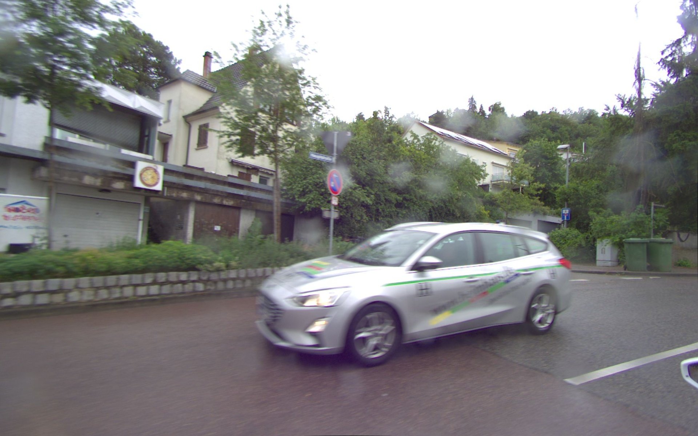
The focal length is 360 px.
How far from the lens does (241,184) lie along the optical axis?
18.9 metres

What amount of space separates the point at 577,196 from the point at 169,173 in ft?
66.0

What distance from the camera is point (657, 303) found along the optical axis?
22.3ft

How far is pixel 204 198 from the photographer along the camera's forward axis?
56.1ft

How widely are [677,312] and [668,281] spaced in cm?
454

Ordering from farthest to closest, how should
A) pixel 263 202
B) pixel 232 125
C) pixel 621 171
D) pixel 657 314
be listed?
pixel 263 202 → pixel 621 171 → pixel 232 125 → pixel 657 314

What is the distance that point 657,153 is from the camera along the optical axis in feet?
56.2

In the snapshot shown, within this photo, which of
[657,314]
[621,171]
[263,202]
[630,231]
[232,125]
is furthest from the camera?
[263,202]

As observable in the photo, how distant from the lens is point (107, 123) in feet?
51.3

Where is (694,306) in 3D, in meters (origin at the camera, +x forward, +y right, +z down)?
(6.64, 6.36, 1.54)

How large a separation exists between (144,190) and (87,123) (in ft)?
11.6

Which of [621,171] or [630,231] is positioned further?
[621,171]

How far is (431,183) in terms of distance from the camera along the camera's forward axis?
26175 mm

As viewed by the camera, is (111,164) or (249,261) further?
(111,164)

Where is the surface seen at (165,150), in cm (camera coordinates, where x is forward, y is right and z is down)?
(2284, -1191, -432)

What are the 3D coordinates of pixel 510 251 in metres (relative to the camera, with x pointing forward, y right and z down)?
(4.94, 2.19, 0.41)

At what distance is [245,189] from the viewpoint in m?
18.9

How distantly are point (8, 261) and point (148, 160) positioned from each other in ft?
35.5

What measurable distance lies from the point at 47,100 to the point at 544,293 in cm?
824

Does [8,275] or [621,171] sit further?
[621,171]

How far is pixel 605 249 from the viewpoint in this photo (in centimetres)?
1423

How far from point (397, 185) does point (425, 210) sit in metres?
2.64

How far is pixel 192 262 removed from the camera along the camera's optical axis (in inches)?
250
